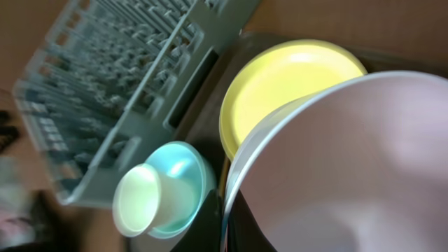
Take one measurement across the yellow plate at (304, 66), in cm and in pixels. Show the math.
Physical span: about 17.8 cm
Edges: (220, 123), (338, 46)
Span in pixels = sqrt((338 - 220)^2 + (123 - 46)^2) = 141 px
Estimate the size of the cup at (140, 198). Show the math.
Physical span: about 9.5 cm
Edges: (112, 208), (187, 183)
Span in pixels = sqrt((187 - 112)^2 + (208 - 183)^2) = 79 px
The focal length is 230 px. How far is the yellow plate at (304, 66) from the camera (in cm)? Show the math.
Distance = focal length * physical span / span in pixels = 230 * 17.8 / 141 = 29.0 cm
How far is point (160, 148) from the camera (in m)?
0.325
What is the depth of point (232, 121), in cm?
32.8
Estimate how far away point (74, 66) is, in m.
0.621
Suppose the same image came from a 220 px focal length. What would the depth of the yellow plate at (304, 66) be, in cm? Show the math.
Distance = focal length * physical span / span in pixels = 220 * 17.8 / 141 = 27.8 cm
